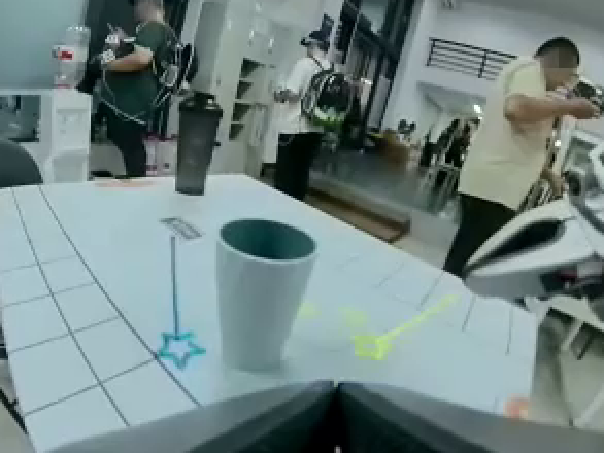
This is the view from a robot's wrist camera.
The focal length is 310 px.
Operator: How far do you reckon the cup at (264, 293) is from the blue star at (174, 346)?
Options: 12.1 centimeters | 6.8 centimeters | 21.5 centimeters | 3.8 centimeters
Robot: 12.1 centimeters
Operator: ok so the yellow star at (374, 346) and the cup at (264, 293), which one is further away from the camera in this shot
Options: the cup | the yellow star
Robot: the yellow star
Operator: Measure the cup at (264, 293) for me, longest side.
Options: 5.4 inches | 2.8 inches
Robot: 5.4 inches
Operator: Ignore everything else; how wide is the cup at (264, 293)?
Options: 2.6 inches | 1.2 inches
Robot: 2.6 inches
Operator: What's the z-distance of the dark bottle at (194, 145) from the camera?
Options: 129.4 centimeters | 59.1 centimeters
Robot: 59.1 centimeters
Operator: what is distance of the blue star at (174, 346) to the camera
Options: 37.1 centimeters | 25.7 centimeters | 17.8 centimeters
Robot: 25.7 centimeters
